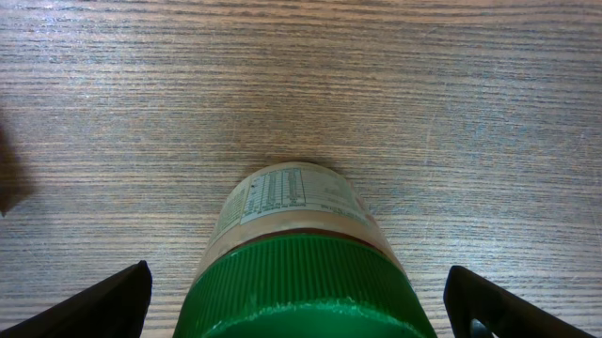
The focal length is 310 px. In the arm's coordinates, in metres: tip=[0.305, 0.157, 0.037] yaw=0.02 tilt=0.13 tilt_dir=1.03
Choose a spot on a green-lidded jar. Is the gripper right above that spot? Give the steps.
Green-lidded jar: pixel (302, 277)
Spot straight below the gripper: (291, 210)
Error right in the picture ≈ -0.001 m
Error up in the picture ≈ 0.020 m (measured parallel to the ground, though from here the point appears below the landing spot)
Picture right, in the arm's axes = (cos(yaw), sin(yaw)) = (cos(0.02), sin(0.02)) = (1.000, 0.020)
Picture up, in the arm's axes = (-sin(yaw), cos(yaw)) = (-0.020, 1.000)
Move = error right × picture right + error up × picture up = -0.001 × (1.000, 0.020) + 0.020 × (-0.020, 1.000) = (-0.001, 0.020) m
Target = tip + move = (0.305, 0.157) + (-0.001, 0.020) = (0.304, 0.177) m
Distance to move = √((-0.001)² + 0.020²) = 0.02002 m
Lined up (within 0.02 m)? 0.02002 ≥ 0.02, so no
